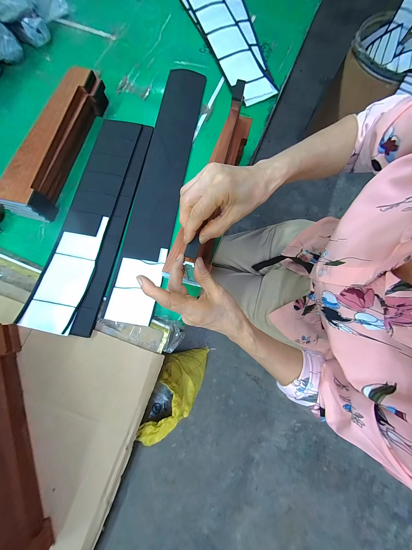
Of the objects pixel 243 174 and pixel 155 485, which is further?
pixel 155 485

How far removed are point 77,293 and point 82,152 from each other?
328 mm

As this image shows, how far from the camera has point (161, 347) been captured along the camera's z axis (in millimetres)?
351

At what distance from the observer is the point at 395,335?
0.136 m

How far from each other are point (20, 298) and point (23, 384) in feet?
0.534

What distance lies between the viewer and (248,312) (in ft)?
1.675

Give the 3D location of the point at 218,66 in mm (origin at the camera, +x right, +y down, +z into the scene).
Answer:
(34, -551, 488)

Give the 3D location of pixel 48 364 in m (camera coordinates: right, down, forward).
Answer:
(-0.292, 0.166, 0.341)

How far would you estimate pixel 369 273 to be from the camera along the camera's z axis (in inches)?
7.41

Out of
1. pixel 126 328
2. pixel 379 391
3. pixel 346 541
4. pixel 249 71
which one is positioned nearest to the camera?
pixel 379 391

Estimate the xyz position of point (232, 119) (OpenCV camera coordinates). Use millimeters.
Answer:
(45, -261, 308)

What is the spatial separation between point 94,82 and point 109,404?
68.2 cm

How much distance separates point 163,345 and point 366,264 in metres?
0.330

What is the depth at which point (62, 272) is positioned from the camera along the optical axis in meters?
0.370

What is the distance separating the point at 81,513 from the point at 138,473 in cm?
81.9

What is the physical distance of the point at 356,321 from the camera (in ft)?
0.610

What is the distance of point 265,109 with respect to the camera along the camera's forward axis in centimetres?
47.4

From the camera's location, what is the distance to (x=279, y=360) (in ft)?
0.833

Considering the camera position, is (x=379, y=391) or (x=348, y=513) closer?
(x=379, y=391)

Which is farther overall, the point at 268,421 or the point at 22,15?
the point at 268,421

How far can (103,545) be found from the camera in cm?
82.9

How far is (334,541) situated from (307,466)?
0.303m

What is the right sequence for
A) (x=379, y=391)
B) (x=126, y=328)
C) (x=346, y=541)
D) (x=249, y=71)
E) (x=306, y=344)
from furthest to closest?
(x=346, y=541) > (x=249, y=71) > (x=306, y=344) > (x=126, y=328) > (x=379, y=391)
